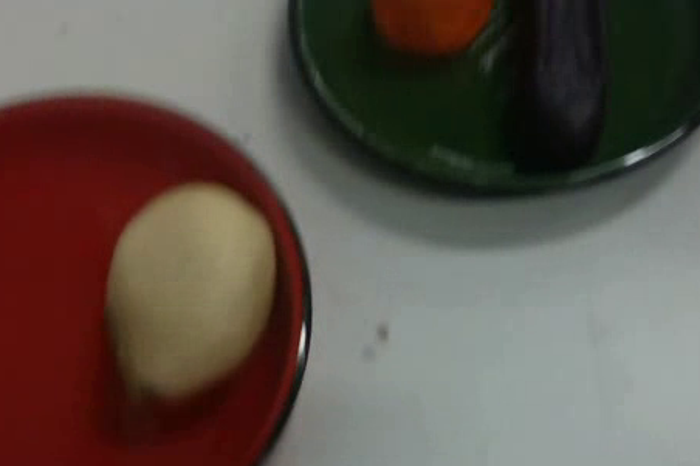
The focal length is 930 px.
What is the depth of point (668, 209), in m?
0.449
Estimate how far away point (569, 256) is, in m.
0.445
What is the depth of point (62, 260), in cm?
46.8
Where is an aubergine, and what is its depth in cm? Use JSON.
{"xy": [562, 16], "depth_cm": 44.8}
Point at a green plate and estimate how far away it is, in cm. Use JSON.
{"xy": [428, 115], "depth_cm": 48.2}
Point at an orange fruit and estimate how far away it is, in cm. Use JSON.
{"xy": [425, 19], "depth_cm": 48.1}
